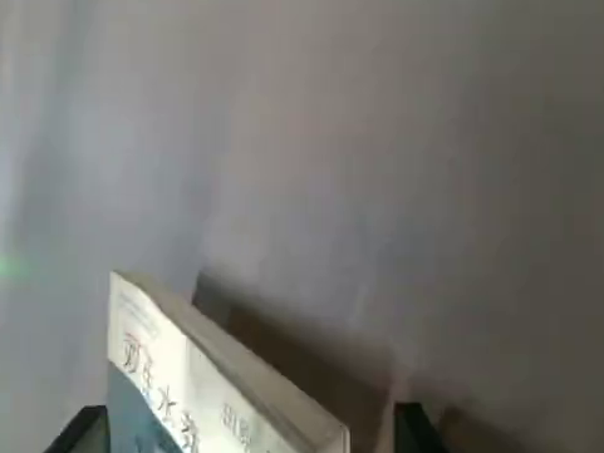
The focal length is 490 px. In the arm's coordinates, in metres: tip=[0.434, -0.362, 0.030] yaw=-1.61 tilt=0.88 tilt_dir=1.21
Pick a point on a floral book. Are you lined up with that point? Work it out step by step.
Floral book: pixel (224, 451)
Where the gripper would land if lowered vertically: (256, 407)
Offset right in the image ≈ -0.006 m
Offset up in the image ≈ -0.013 m
Image right, in the arm's axes = (cos(yaw), sin(yaw)) = (cos(-1.61), sin(-1.61)) = (-0.039, -0.999)
Image up, in the arm's axes = (-sin(yaw), cos(yaw)) = (0.999, -0.039)
Move = offset right × image right + offset up × image up = -0.006 × (-0.039, -0.999) + (-0.013) × (0.999, -0.039) = (-0.013, 0.007) m
Goal = tip + move = (0.434, -0.362) + (-0.013, 0.007) = (0.421, -0.355) m
Length of the move = √((-0.013)² + 0.007²) = 0.015 m
Lined up (within 0.02 m)? 0.015 < 0.02, so yes
